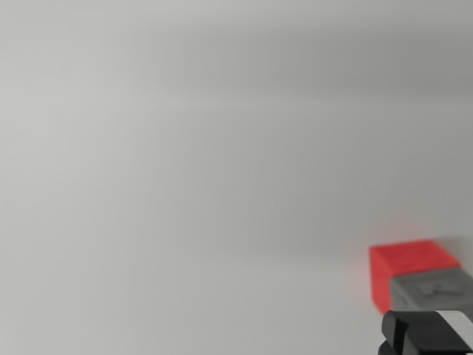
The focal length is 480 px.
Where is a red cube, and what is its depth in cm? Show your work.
Location: (403, 270)
Endpoints: (371, 284), (437, 244)
Span in pixels = √((437 − 371)² + (284 − 244)²) = 77 px
True span ≈ 6.4 cm
Depth = focal length × true span / span in pixels = 480 × 6.4 / 77 = 39.9 cm
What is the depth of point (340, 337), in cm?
45.5
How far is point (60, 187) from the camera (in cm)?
41.9
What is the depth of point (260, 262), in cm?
43.6
